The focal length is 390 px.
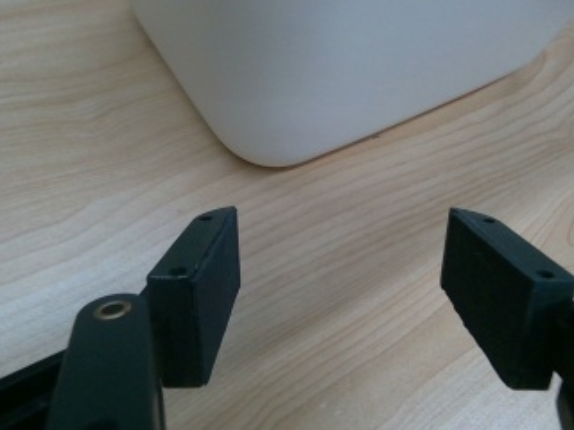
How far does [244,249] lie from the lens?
0.18m

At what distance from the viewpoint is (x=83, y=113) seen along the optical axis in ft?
0.66

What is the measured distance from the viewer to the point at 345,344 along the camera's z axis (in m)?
0.16

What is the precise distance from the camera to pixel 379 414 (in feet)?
0.50

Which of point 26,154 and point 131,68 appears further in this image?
point 131,68

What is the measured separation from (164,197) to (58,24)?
13.4 centimetres

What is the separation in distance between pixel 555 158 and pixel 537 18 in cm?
8.6

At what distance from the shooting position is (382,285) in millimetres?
180

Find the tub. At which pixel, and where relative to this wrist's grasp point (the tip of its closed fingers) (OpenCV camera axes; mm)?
(347, 72), offset (8, -62, 34)

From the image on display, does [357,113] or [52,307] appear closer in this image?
[52,307]

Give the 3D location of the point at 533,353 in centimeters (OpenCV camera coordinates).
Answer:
(4.7, 2.6, 7.1)

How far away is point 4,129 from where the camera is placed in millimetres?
190

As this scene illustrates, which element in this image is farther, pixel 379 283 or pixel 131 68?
pixel 131 68

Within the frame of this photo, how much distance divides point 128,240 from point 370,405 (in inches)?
4.84

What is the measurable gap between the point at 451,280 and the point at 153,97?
181 millimetres

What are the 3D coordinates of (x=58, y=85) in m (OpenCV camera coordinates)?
(-0.119, -0.068, 0.208)

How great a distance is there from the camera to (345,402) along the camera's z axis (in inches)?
6.04

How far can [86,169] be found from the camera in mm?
187
